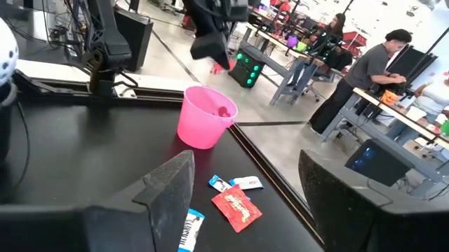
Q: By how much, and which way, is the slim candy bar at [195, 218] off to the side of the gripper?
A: left 2.5 in
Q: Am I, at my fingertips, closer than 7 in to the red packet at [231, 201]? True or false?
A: false
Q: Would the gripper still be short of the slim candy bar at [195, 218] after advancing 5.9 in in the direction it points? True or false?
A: true
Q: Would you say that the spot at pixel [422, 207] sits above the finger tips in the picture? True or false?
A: false
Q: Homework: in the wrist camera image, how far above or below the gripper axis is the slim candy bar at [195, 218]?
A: down 9.9 in
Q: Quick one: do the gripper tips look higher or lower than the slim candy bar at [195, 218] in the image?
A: higher
